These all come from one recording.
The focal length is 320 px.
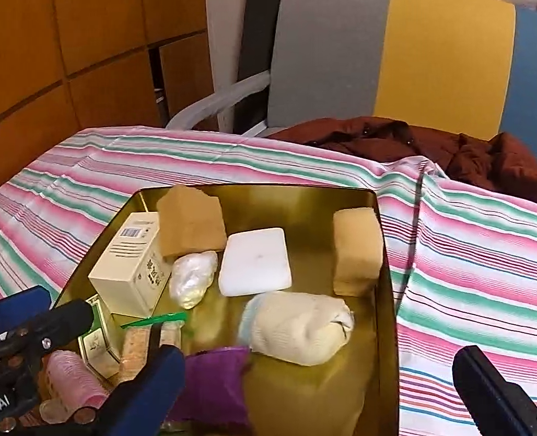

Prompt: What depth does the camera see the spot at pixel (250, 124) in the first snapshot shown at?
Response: Around 123.6 centimetres.

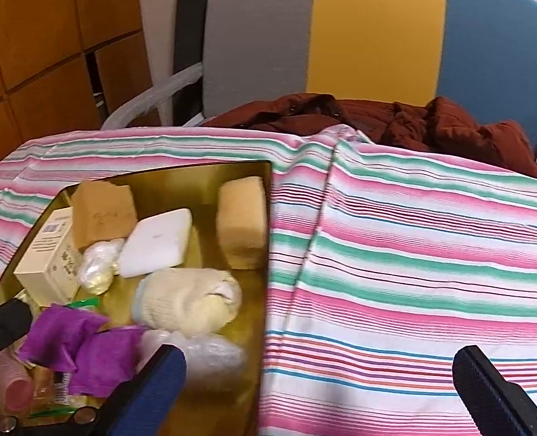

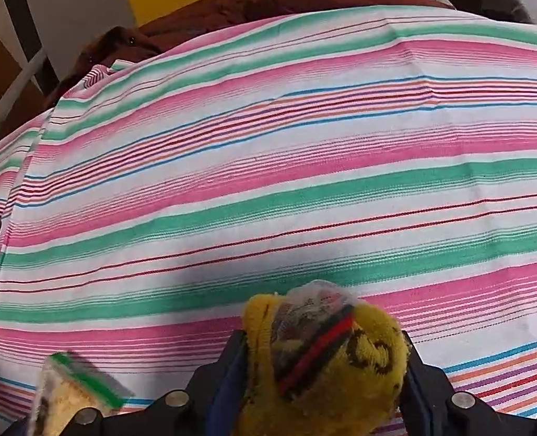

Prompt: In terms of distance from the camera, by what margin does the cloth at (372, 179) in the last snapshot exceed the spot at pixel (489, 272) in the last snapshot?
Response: Around 3.9 centimetres.

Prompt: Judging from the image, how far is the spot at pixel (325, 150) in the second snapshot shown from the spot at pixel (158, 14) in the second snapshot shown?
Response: Around 131.0 centimetres.

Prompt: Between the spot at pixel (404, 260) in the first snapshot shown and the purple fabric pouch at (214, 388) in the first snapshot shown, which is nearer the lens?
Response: The purple fabric pouch at (214, 388) in the first snapshot shown.

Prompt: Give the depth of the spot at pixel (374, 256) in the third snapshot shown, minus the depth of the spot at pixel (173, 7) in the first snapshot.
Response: -96.7 centimetres.

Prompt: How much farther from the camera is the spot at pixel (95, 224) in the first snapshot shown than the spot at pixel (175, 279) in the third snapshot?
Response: 25.2 centimetres.

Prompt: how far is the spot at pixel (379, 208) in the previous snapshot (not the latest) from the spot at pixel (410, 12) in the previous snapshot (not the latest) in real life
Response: Around 72.2 centimetres.

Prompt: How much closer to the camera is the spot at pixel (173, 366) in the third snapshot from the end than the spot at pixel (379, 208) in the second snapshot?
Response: 23.2 centimetres.

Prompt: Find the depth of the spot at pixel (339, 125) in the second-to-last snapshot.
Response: Around 49.5 centimetres.

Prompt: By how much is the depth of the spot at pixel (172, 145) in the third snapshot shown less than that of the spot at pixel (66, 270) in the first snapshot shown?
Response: 13.2 centimetres.

